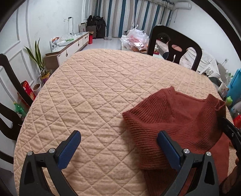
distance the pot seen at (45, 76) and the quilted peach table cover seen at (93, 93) 1.316 meters
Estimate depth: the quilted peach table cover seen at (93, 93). 0.184 meters
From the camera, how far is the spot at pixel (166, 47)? 1.914 meters
